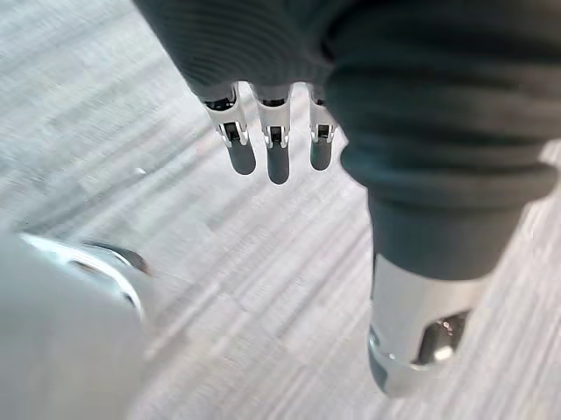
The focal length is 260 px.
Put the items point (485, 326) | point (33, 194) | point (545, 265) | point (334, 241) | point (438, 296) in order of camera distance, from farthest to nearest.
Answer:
1. point (545, 265)
2. point (485, 326)
3. point (334, 241)
4. point (33, 194)
5. point (438, 296)

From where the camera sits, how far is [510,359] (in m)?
0.998

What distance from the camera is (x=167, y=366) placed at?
1.541ft

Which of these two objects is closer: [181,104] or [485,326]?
[181,104]

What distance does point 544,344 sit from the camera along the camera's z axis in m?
1.146

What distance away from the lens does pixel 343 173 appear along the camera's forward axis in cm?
68.3

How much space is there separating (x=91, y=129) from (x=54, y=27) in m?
0.184

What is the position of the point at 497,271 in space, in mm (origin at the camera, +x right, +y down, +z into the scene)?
(785, 205, 990)

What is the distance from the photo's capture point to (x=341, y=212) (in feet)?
2.205

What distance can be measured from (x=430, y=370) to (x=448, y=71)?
0.068 m

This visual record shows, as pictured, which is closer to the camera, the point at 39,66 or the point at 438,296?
the point at 438,296

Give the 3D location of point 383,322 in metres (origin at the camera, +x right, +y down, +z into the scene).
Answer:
(0.024, 0.027, 0.067)

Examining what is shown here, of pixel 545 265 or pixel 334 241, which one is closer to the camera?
pixel 334 241

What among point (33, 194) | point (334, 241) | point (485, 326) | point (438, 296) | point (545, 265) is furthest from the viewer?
point (545, 265)

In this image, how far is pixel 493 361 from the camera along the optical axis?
94.1 centimetres

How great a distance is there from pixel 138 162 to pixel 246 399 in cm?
50.8

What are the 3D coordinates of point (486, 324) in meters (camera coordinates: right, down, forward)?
(0.704, 0.380, 0.933)

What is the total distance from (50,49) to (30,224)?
296mm

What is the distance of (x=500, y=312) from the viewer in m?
0.984

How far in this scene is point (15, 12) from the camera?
416 millimetres

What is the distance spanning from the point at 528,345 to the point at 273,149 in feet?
4.787

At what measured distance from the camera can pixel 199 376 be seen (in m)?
0.493
